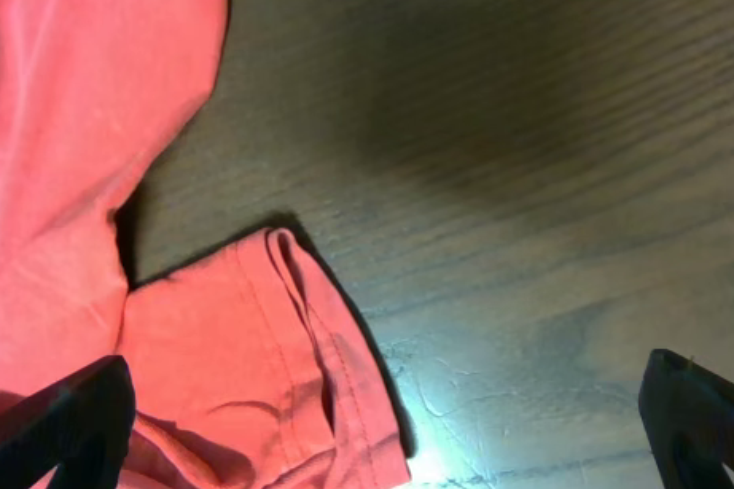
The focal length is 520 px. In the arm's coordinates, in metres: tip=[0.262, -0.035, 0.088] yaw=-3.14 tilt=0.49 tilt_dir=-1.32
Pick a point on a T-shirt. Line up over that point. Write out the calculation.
T-shirt: pixel (53, 19)
Where the gripper would land: (418, 311)
Gap right in the picture ≈ -0.154 m
Gap up in the picture ≈ 0.117 m
Picture right, in the arm's axes = (cos(yaw), sin(yaw)) = (cos(-3.14), sin(-3.14)) = (-1.000, -0.002)
Picture up, in the arm's axes = (-sin(yaw), cos(yaw)) = (0.002, -1.000)
Move = gap right × picture right + gap up × picture up = -0.154 × (-1.000, -0.002) + 0.117 × (0.002, -1.000) = (0.154, -0.117) m
Goal = tip + move = (0.262, -0.035) + (0.154, -0.117) = (0.416, -0.152) m
Length of the move = √(0.154² + (-0.117)²) = 0.193 m
Lined up before the move (within 0.02 m)? 0.193 ≥ 0.02, so no
